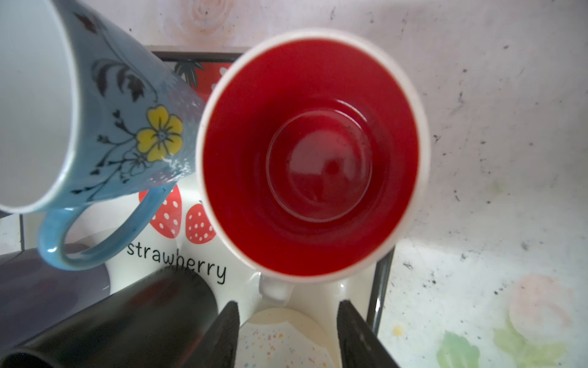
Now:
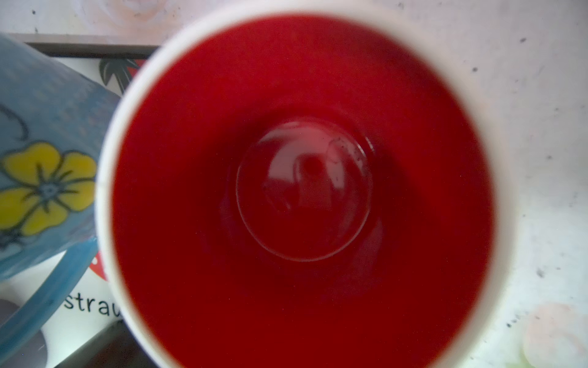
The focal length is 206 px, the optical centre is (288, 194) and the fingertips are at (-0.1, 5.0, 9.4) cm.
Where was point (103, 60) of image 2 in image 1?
[178, 63]
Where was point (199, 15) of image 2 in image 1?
[248, 30]
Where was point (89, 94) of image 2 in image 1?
[179, 82]
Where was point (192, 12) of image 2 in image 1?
[242, 28]
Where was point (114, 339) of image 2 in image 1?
[162, 278]
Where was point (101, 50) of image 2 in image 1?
[175, 56]
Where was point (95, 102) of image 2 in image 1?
[182, 88]
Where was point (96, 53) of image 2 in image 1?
[172, 58]
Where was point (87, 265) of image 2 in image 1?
[150, 218]
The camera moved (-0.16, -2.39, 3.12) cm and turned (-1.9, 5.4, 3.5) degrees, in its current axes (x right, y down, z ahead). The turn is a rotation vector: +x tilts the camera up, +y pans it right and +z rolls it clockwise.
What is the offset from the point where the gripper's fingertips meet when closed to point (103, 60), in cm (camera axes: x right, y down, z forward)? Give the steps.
In image 1: (178, 63)
Lens distortion: small
With the camera's turn undone = (178, 63) rotated by (1.9, -5.4, -3.5) degrees = (140, 53)
Shift in x = 140 − 103 = 37 px
Pixels from centre = 140 − 288 = -148 px
Depth = (focal length × move right − pixels from centre × move ahead) ÷ shift = (206 × (-0.16) − (-148) × 3.12) ÷ 37 = (-32.96 − (-461.76)) ÷ 37 = 428.8 ÷ 37 = 11.6 cm
Right of the camera ≈ -10.4 cm
Down from the camera ≈ -7.1 cm
From the fingertips = (right, down, depth) − fingertips = (-10.4, -7.1, 11.6) − (-0.1, 5.0, 9.4) = (-10.3, -12.1, 2.2) cm
Is that point where the fingertips would close? no
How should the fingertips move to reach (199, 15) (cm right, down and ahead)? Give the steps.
In image 1: (248, 30)
Lens distortion: small
With the camera's turn undone = (248, 30) rotated by (1.9, -5.4, -3.5) degrees = (215, 18)
Shift in x = 215 − 199 = 16 px
Pixels from centre = 215 − 288 = -73 px
Depth = (focal length × move right − pixels from centre × move ahead) ÷ shift = (206 × (-0.16) − (-73) × 3.12) ÷ 16 = (-32.96 − (-227.76)) ÷ 16 = 194.8 ÷ 16 = 12.2 cm
Right of the camera ≈ -5.2 cm
Down from the camera ≈ -10.0 cm
From the fingertips = (right, down, depth) − fingertips = (-5.2, -10.0, 12.2) − (-0.1, 5.0, 9.4) = (-5.1, -15.0, 2.8) cm
Is that point where the fingertips would close? no
